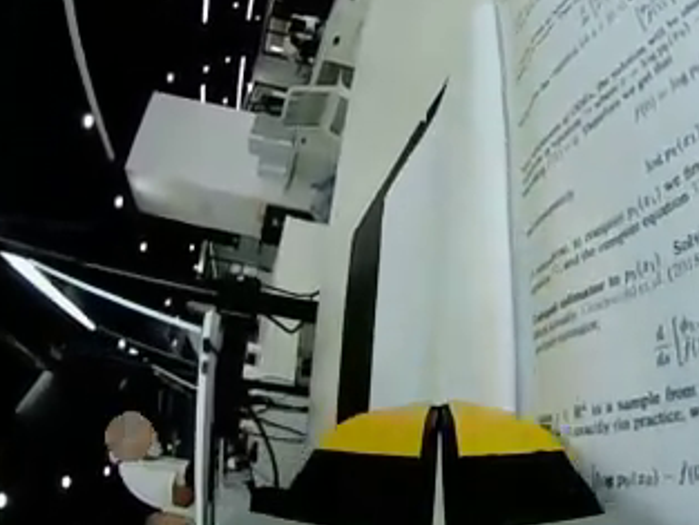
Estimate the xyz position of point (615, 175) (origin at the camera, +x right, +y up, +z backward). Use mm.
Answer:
(54, 17, -85)

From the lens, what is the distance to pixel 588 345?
0.09 m

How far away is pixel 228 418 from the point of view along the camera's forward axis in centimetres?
56.1

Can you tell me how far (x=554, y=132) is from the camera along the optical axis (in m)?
0.11

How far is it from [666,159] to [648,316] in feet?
0.10

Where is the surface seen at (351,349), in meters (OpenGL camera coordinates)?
(0.001, -0.068, -0.364)

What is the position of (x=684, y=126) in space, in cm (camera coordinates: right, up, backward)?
(6.0, 2.3, -6.7)

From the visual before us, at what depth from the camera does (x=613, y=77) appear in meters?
0.09

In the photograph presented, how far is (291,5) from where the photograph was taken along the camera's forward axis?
4243 mm

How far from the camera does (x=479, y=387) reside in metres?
0.13

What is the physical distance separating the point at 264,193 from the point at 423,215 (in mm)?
4178

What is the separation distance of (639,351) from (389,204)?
0.26 m

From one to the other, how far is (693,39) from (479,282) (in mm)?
95

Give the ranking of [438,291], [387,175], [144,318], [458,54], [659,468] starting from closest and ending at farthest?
[659,468]
[438,291]
[458,54]
[387,175]
[144,318]

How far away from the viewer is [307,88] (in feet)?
9.87

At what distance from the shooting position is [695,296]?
0.200 feet

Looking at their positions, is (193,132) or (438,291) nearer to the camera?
(438,291)

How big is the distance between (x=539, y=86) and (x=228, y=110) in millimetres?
4839

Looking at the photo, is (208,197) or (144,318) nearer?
(144,318)

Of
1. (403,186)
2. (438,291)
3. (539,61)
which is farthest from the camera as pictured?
(403,186)

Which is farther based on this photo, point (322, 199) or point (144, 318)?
point (322, 199)

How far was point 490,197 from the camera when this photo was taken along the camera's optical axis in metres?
0.14

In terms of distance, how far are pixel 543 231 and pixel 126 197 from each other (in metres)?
5.25
